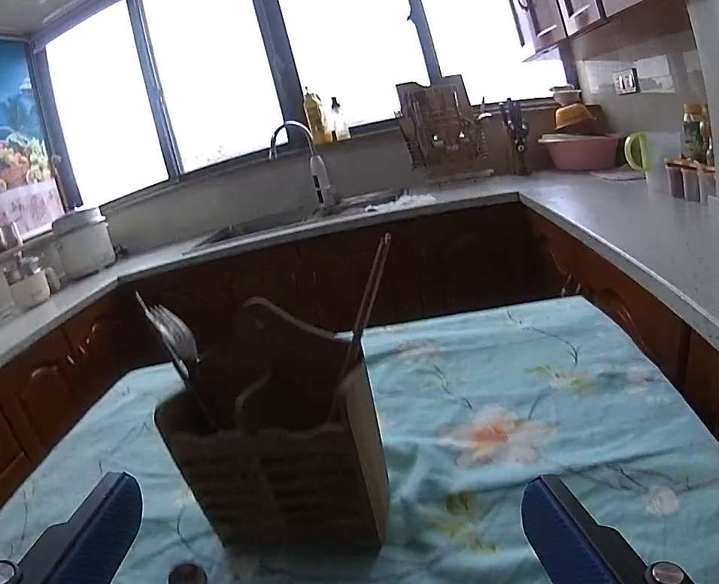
in the picture how much farther away pixel (525, 202) is than pixel (638, 387)
Give it in cm. About 79.4 centimetres
Checking: how far is pixel (322, 542) from my camera right now in cm? About 29.8 centimetres
how far pixel (475, 149) from pixel (525, 202)
Give it in cm. About 48.2 centimetres
How far is it from pixel (322, 542) over to pixel (166, 260) in cm? About 137.9 centimetres
How far from pixel (626, 522) is pixel (444, 403) in cm? About 22.3 centimetres
Pixel (475, 149) is how far from the camera in cm? About 157.7 centimetres
Which is at less depth: pixel (626, 522) or pixel (444, 403)? Pixel (626, 522)
does the camera sit more than 77 centimetres from pixel (166, 260)
Reply YES or NO. YES
